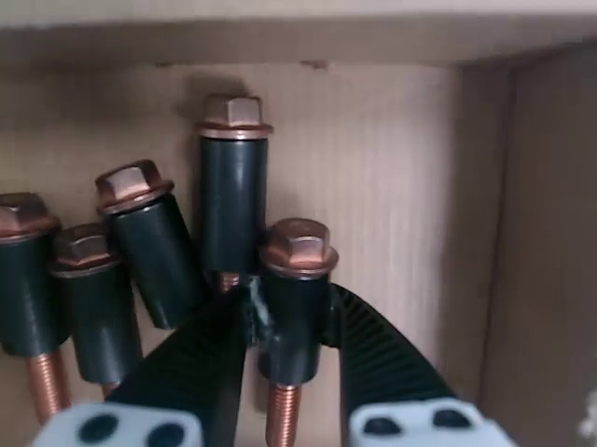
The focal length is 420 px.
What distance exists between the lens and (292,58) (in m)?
0.13

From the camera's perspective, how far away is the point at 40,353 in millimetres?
127

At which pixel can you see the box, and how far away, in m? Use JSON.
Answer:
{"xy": [485, 186], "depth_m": 0.143}

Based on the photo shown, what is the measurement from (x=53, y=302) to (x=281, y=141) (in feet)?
0.28

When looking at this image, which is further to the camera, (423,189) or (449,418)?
(423,189)

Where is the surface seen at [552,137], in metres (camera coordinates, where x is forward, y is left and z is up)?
(0.120, -0.070, 0.025)

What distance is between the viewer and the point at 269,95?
0.13 metres

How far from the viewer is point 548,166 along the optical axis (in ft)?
0.40

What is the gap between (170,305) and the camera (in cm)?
13.0

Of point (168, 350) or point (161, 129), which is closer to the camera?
point (168, 350)

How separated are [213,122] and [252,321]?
2.33 inches

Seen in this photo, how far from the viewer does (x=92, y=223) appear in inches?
5.66

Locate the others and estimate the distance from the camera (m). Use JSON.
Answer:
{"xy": [229, 186], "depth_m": 0.125}

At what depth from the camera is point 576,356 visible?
114 millimetres

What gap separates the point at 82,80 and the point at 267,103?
0.192 feet

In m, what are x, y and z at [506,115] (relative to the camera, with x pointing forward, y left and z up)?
(0.138, -0.065, 0.035)

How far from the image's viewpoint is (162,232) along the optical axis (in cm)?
12.7

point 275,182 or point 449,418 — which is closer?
point 449,418

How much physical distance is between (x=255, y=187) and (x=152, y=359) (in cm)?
5.6
